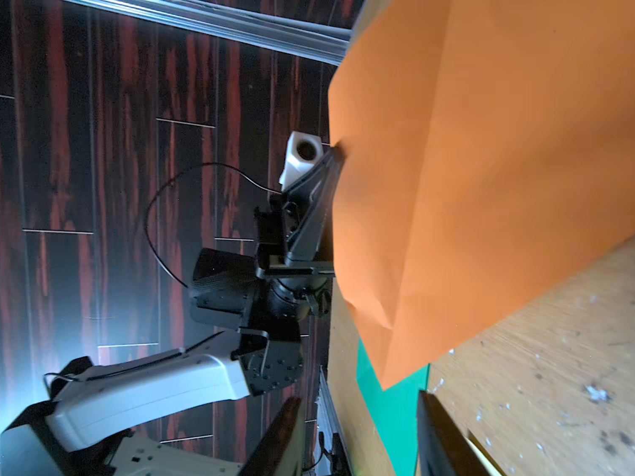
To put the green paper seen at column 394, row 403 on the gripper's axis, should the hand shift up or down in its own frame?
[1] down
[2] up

[1]

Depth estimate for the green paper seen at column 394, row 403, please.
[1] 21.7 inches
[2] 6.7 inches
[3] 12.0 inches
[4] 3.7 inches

[3]

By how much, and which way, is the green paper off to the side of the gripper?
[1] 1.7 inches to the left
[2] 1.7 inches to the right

[2]

